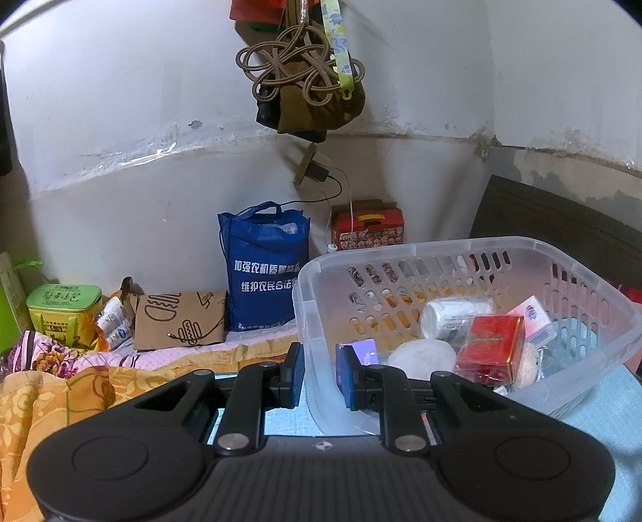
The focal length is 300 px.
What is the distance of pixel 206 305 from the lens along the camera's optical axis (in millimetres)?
880

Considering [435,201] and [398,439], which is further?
[435,201]

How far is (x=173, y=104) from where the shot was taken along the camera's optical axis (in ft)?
2.134

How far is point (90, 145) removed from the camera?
60.2cm

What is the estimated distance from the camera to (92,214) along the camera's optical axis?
68.9 cm

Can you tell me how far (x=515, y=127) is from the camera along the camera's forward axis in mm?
904

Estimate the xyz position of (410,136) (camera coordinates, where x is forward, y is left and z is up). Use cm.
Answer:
(92.9, -31.4, 52.6)

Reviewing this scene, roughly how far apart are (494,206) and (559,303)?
1.001 meters

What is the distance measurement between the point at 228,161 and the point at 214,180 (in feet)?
0.232

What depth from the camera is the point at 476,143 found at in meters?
1.022

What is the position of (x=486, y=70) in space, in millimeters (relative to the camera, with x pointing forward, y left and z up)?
(874, -696, 912)

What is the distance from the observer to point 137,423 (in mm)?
60

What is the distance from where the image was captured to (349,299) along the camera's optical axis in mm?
270

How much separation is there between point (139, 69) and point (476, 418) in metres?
0.984

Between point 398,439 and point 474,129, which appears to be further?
point 474,129

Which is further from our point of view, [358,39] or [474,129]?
[474,129]

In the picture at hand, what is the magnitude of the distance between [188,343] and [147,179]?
493mm

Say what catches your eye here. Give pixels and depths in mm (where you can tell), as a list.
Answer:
- red box (367, 225): 980 mm
- orange blanket (52, 402)
- brown paper bag (181, 321): 838 mm
- white roll (449, 319): 248 mm
- clear plastic basket (594, 281)
- tissue pack (533, 317): 247 mm
